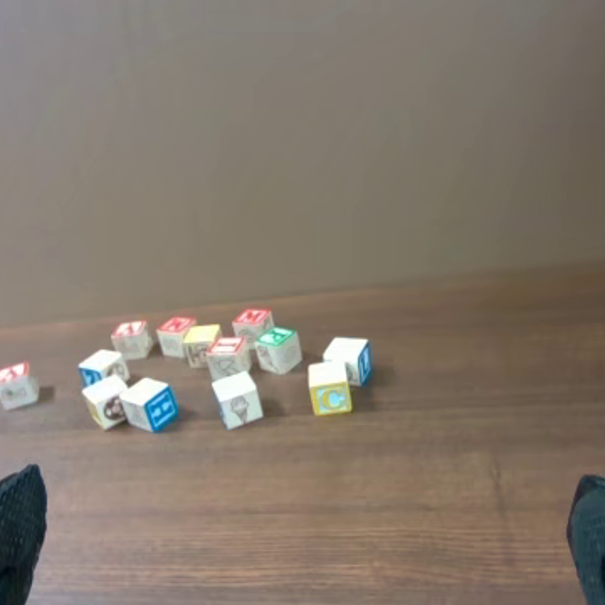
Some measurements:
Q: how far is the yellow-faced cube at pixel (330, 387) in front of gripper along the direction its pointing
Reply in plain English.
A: Roughly 283 millimetres.
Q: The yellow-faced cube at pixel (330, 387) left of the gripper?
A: no
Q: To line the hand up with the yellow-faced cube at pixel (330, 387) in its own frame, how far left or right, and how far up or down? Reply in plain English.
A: Go 16 millimetres right and 163 millimetres down.
